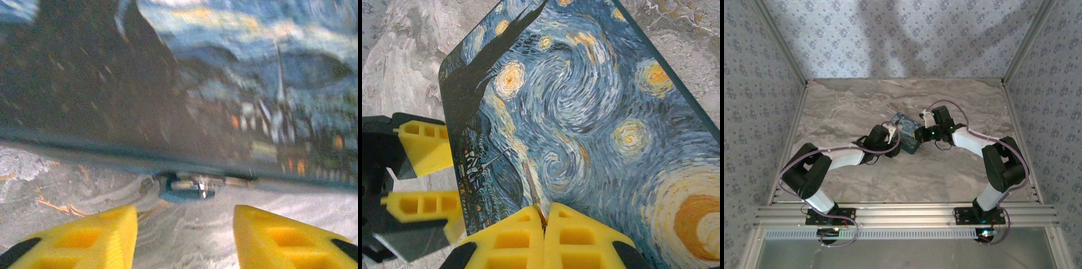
1. Relative to the camera, is the box at (597, 106) farther off than the spot at pixel (398, 238)? Format: JSON
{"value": false}
2. What's the depth to the spot at pixel (467, 196)? Report lengths in centimetres. Format: JSON
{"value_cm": 13.0}
3. From where this photo was taken, how far away is the key at (532, 185)? Report lengths in centimetres. Format: JSON
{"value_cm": 10.9}
